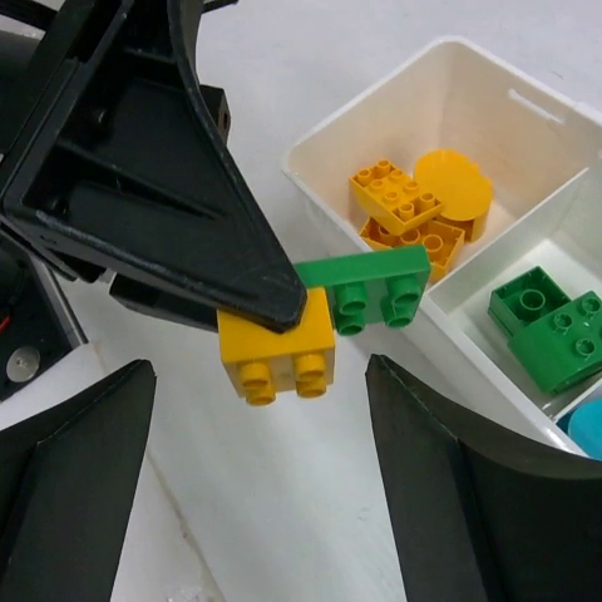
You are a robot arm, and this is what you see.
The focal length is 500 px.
The photo places the green lego located at 370,287 at a depth of 14.7cm.
Along where the gripper points, the separation between its tips and the green brick located at 571,344 is 5.9cm.
Compared with the jaws, the green brick located at 571,344 is off to the right.
I need to move sideways to line up with the green lego located at 370,287, and the move is 3.3cm to the right.
